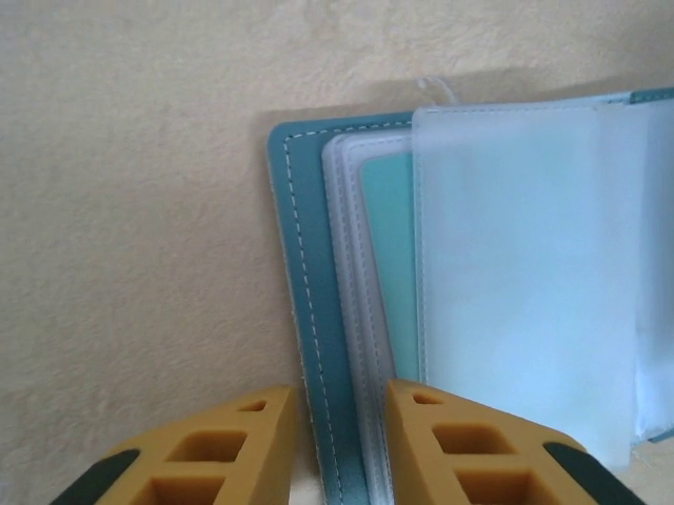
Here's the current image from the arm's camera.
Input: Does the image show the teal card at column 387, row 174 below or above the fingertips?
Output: Above.
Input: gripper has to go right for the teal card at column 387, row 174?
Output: Yes.
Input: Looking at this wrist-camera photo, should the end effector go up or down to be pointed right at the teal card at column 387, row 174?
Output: Up.
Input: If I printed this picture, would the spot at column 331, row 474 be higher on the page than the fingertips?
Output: No.
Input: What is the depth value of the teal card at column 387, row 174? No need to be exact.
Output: 0.09 m.
